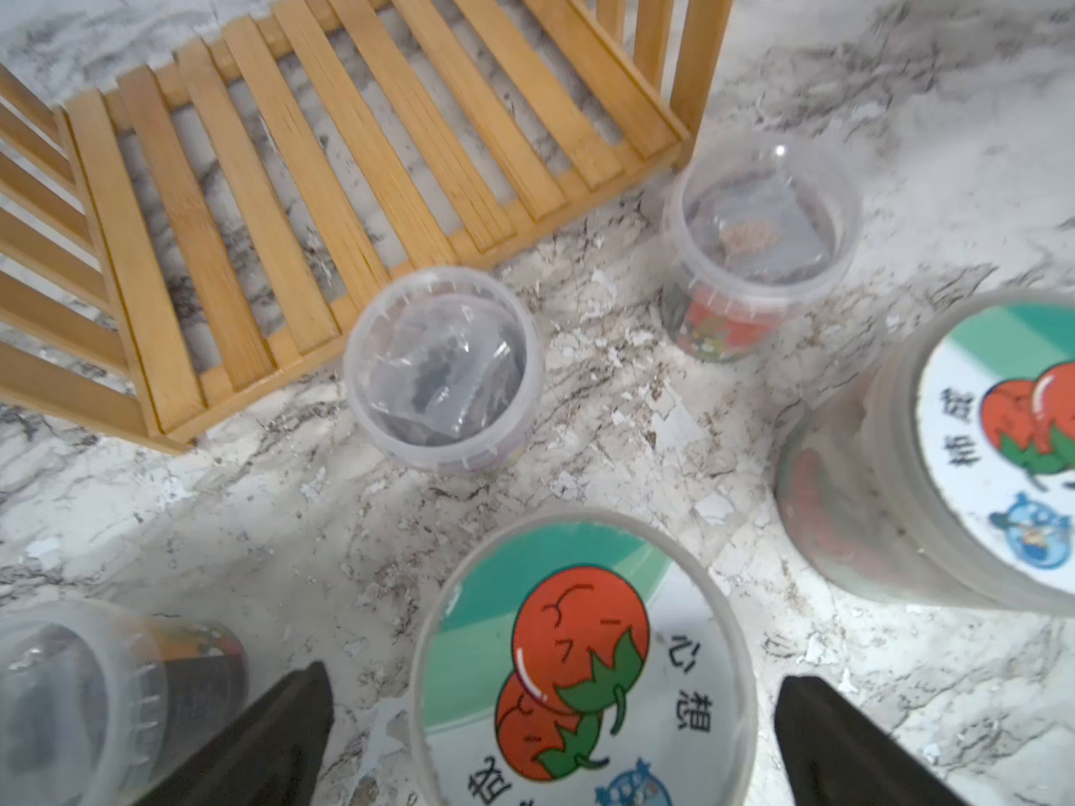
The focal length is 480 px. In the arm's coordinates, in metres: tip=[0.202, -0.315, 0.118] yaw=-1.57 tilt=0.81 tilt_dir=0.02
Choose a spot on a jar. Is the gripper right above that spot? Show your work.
Jar: at (582, 679)
Going straight down, the gripper lands at: (551, 687)
Offset right in the picture ~ 0.007 m
Offset up in the picture ~ 0.002 m
Picture right, in the arm's axes = (cos(yaw), sin(yaw)) = (cos(-1.57), sin(-1.57)) = (0.001, -1.000)
Picture up, in the arm's axes = (-sin(yaw), cos(yaw)) = (1.000, 0.001)
Move = offset right * picture right + offset up * picture up = 0.007 * (0.001, -1.000) + 0.002 * (1.000, 0.001) = (0.002, -0.007) m
Goal = tip + move = (0.202, -0.315) + (0.002, -0.007) = (0.204, -0.322) m
Distance to move = sqrt(0.002**2 + (-0.007)**2) = 0.007 m
Lined up (within 0.02 m)? 0.007 < 0.02, so yes
